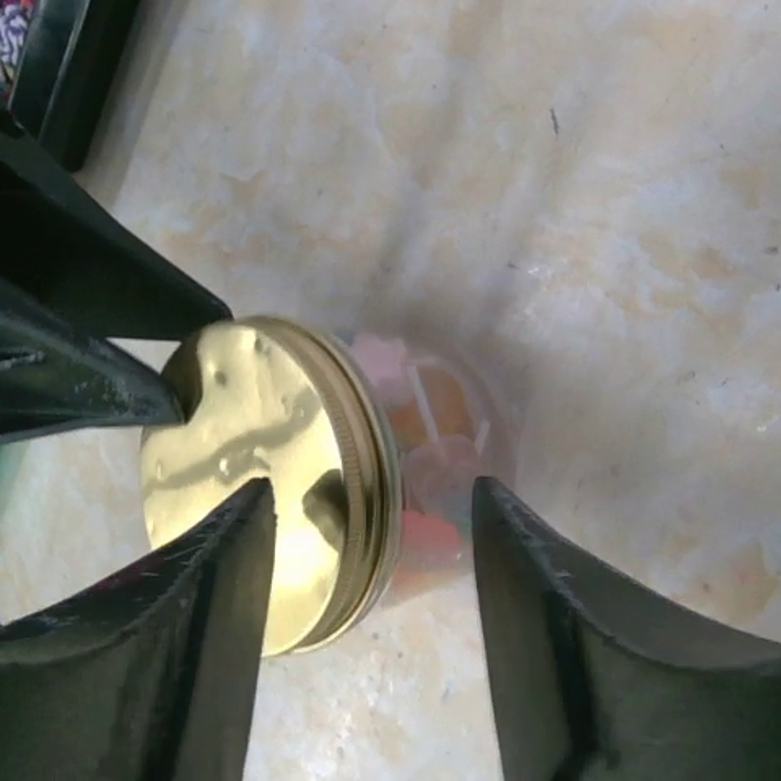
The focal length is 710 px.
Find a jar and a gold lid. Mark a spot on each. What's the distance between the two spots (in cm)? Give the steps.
Jar: at (350, 415), depth ≈ 15.0 cm
Gold lid: at (279, 414), depth ≈ 15.8 cm
Gap in the image plane ≈ 1.6 cm
Depth gap = 15.8 − 15.0 = 0.8 cm
Distance = √(gap in the image plane² + depth gap²) = √(1.6² + 0.8²) = 1.8 cm
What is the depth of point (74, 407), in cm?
18.0
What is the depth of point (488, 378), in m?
0.20
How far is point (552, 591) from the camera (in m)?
0.09
